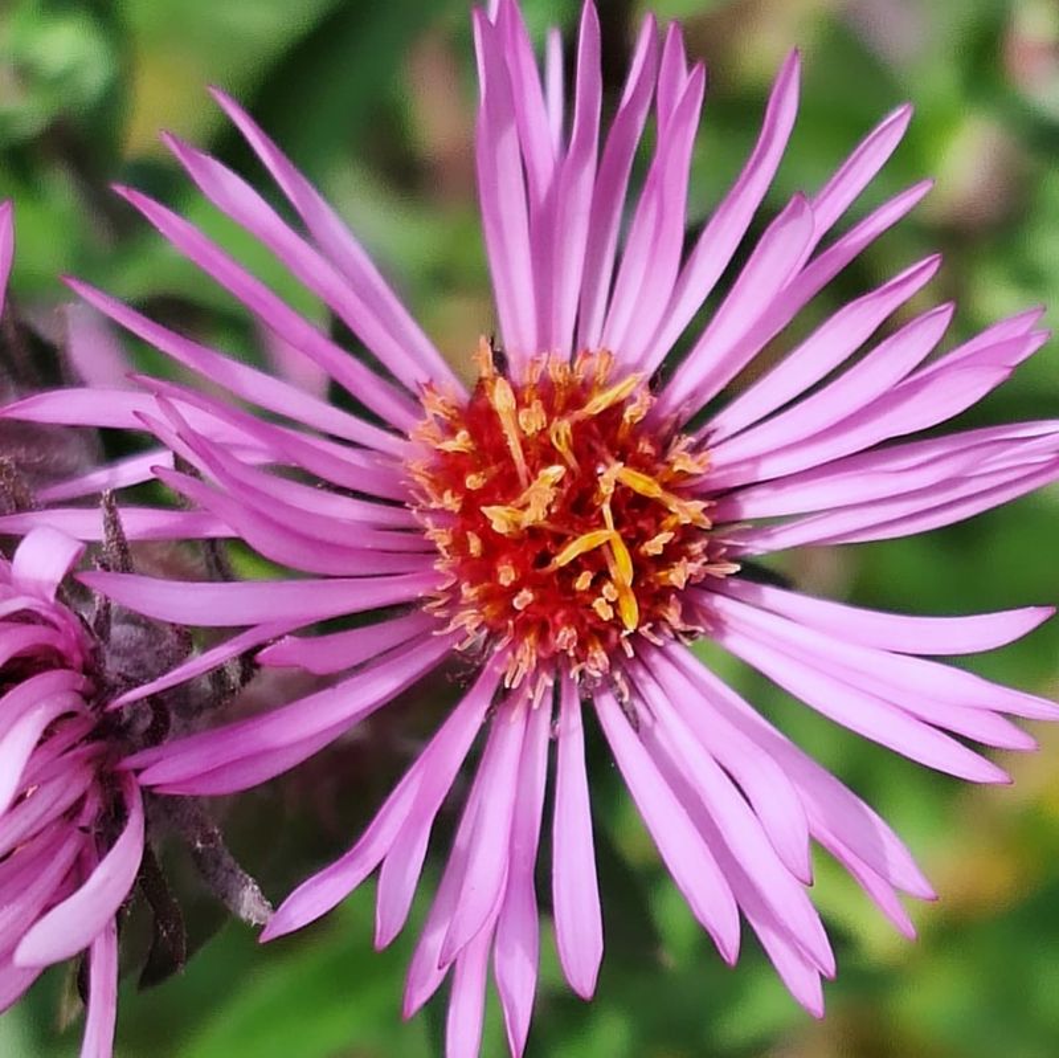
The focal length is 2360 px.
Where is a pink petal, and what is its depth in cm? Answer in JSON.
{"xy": [256, 597], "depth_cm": 6.9}
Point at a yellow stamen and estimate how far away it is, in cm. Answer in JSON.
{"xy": [508, 423], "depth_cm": 8.2}
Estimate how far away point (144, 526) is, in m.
0.071
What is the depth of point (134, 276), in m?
0.098
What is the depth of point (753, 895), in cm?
7.3
